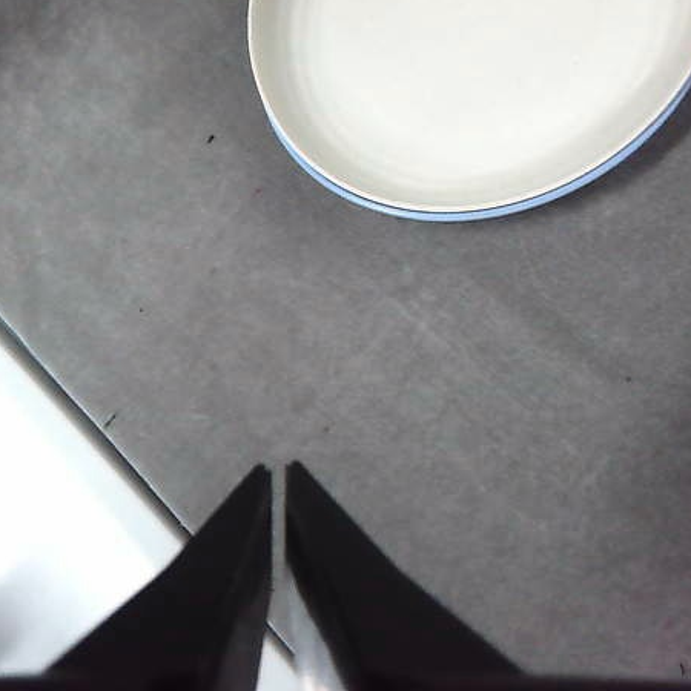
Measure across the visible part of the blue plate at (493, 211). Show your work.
Physical size ≈ 18.2 cm
Edge pixels: (257, 88), (688, 88)
Apparent size = 688 − 257 = 431 px
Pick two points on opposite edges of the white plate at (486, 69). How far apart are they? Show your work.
Physical size ≈ 18.1 cm
Edge pixels: (258, 88), (688, 88)
Apparent size = 688 − 258 = 430 px
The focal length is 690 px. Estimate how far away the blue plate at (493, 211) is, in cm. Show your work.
Distance = focal length × physical size ÷ apparent size = 690 × 18.2 ÷ 431 = 29.1 cm
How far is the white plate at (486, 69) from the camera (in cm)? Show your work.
Distance = focal length × physical size ÷ apparent size = 690 × 18.1 ÷ 430 = 29.0 cm
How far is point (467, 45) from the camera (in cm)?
32.6
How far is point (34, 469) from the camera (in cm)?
35.9
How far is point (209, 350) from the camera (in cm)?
34.6
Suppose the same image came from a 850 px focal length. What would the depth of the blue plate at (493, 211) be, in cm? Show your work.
Distance = focal length × physical size ÷ apparent size = 850 × 18.2 ÷ 431 = 35.9 cm
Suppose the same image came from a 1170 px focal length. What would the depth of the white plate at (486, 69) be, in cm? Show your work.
Distance = focal length × physical size ÷ apparent size = 1170 × 18.1 ÷ 430 = 49.2 cm
